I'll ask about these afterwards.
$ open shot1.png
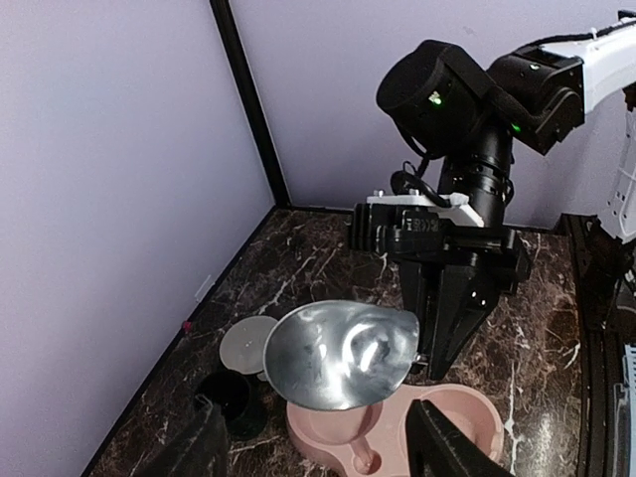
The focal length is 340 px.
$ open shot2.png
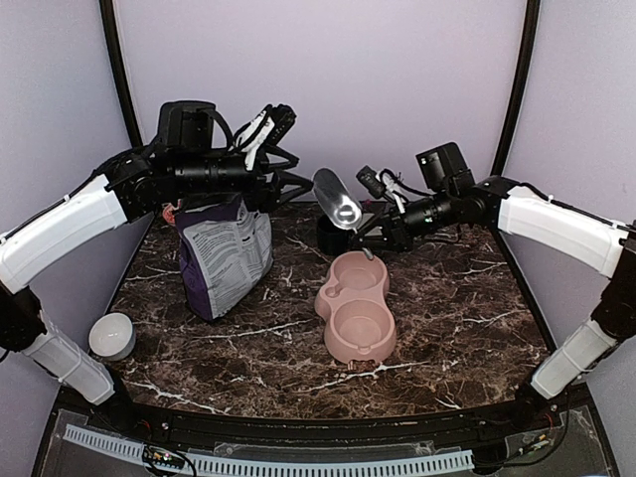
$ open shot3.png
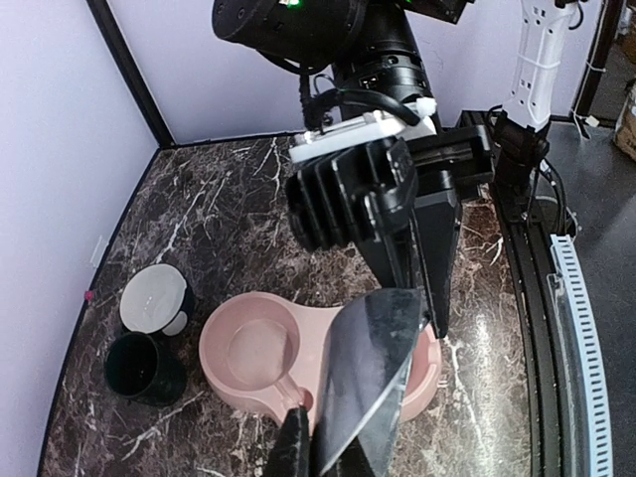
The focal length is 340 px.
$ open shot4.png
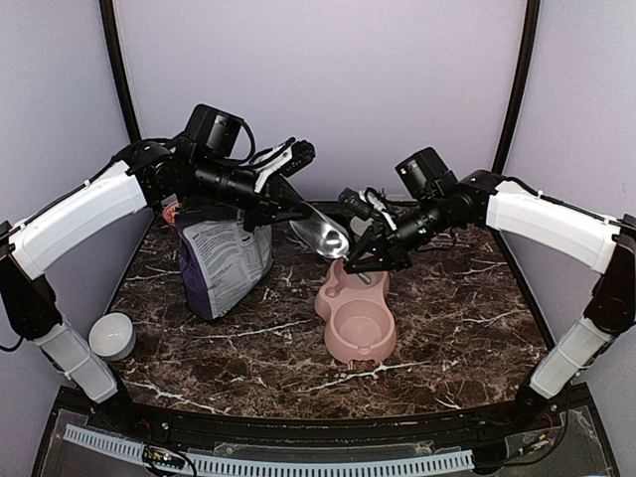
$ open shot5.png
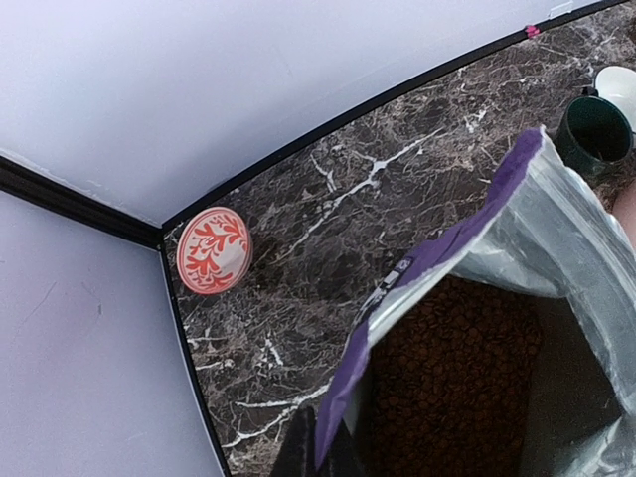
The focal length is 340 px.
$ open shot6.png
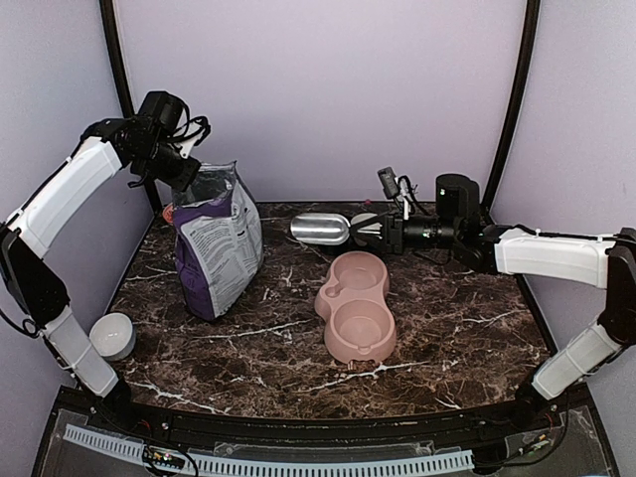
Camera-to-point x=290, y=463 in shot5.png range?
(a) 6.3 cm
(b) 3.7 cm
a
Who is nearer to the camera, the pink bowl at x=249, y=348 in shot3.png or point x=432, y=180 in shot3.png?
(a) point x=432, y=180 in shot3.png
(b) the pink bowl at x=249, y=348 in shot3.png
a
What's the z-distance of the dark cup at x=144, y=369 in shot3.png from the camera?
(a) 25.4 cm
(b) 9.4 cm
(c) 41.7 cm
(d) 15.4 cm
c
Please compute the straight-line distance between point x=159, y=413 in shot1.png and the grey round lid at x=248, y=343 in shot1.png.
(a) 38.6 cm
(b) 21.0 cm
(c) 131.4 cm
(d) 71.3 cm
b
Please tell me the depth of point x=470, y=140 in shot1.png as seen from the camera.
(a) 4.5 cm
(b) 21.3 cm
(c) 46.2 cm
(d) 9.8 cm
b
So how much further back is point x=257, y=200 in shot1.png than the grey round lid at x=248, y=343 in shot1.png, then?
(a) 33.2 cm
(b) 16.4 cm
a
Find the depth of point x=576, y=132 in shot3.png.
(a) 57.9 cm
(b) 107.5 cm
a
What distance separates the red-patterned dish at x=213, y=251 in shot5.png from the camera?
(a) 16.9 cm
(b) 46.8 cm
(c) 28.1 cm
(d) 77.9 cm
b
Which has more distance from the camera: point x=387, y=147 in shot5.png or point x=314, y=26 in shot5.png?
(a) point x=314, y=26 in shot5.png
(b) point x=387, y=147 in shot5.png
b
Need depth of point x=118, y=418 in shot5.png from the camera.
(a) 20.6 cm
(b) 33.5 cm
b
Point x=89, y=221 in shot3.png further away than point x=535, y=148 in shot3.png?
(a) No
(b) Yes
b
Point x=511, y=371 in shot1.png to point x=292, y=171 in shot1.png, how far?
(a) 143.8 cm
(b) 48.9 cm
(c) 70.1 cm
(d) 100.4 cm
c
